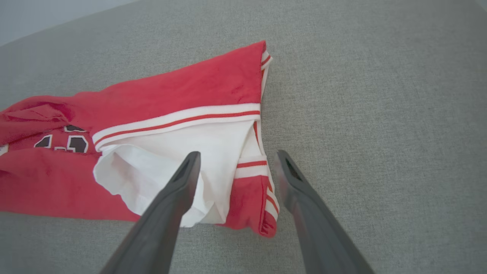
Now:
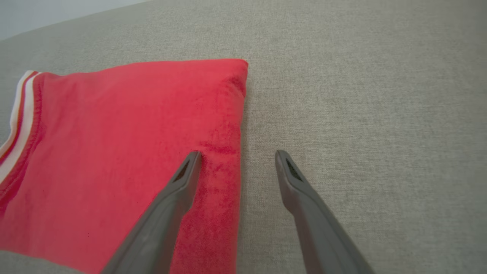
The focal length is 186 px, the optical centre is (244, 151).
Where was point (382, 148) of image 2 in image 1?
[304, 117]
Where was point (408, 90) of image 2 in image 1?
[329, 72]
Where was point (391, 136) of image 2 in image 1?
[311, 108]
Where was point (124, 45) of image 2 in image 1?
[110, 49]
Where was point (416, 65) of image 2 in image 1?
[339, 51]
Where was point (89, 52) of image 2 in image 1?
[81, 57]
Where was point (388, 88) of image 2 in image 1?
[313, 72]
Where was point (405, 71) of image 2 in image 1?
[329, 57]
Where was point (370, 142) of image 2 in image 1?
[295, 113]
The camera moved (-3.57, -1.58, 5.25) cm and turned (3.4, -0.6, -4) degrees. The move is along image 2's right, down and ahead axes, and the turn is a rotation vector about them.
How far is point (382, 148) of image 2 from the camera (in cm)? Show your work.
In image 1: (304, 117)
Lens distortion: small
Without the rotation = (304, 117) rotated by (-3.4, 0.6, 4) degrees = (307, 132)
Disparity in x = 307 - 382 = -75 px
Pixels from centre = 307 - 244 = 63 px
Depth = (focal length * move right - pixels from centre * move ahead) / disparity = (186 * (-3.57) - 63 * 5.25) / (-75) = (-664.02 - 330.75) / (-75) = -994.77 / (-75) = 13.3 cm
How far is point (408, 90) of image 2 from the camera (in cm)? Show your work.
In image 1: (329, 72)
Lens distortion: too large to triangulate
Depth by eye: about 14.4 cm
